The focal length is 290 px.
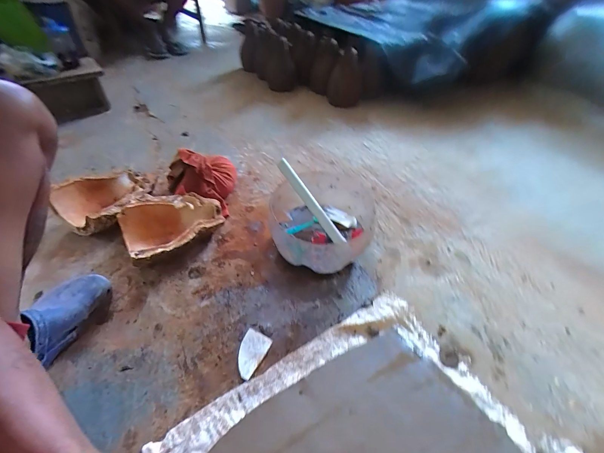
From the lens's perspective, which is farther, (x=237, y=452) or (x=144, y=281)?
(x=144, y=281)

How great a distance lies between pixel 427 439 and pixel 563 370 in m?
0.344

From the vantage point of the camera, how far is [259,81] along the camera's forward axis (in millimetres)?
1436

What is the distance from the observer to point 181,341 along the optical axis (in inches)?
21.94

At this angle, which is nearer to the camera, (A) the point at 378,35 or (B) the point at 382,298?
(B) the point at 382,298

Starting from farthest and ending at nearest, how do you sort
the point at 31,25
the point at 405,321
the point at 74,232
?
the point at 31,25 > the point at 74,232 > the point at 405,321

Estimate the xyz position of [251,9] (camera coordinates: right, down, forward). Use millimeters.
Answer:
(-402, -1716, 2296)

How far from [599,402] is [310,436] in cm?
51.1

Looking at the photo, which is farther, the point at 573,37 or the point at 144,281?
the point at 573,37

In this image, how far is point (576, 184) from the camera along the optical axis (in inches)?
36.70

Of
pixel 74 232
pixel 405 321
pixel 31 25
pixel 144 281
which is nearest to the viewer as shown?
pixel 405 321

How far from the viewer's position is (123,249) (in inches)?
28.29

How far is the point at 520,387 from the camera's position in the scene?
51.9 cm

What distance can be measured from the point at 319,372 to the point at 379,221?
0.436 metres

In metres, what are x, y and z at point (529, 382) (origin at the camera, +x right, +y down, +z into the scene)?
(0.412, 0.283, 0.524)

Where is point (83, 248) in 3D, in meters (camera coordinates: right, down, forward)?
(-0.548, 0.056, 0.729)

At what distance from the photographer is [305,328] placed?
22.83 inches

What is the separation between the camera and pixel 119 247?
72.0 centimetres

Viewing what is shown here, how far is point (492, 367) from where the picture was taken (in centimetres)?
53.8

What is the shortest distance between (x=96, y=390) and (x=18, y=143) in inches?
16.13

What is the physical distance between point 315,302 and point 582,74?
1.416 meters

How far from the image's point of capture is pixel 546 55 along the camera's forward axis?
1151 mm

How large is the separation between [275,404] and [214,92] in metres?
1.311
